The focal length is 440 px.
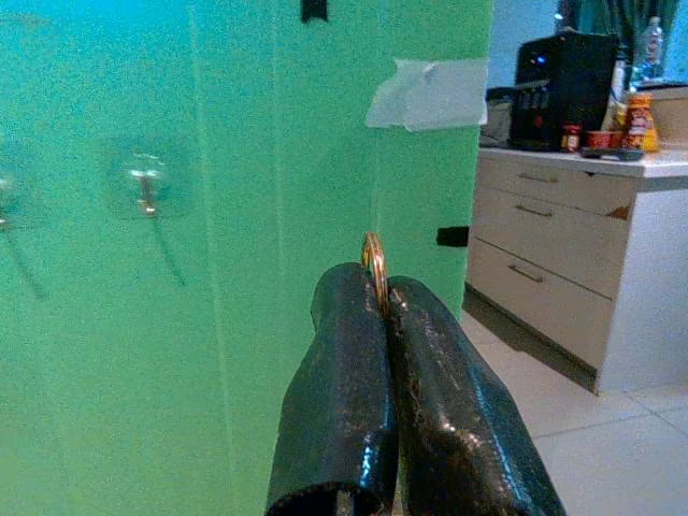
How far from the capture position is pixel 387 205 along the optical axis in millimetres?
319

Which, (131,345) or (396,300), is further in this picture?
(131,345)

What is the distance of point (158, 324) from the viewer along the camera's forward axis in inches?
12.50

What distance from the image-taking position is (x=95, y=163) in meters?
0.281

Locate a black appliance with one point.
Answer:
[564,87]

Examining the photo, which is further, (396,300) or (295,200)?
(295,200)

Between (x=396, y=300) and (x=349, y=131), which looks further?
(x=349, y=131)

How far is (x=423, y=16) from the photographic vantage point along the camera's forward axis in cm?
28.5

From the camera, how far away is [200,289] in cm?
31.5

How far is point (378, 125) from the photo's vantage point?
30.2 cm

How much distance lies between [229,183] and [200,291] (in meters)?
0.082

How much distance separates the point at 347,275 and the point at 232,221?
23.1 centimetres

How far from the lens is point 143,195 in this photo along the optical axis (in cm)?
29.1

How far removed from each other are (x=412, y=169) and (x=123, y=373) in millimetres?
262

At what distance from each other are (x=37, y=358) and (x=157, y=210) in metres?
0.140

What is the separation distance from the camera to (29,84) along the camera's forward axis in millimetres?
261

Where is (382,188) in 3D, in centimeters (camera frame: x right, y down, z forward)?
(2.7, -4.6, 31.5)

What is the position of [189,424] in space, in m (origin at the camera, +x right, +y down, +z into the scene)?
(-0.124, 0.137, 0.345)
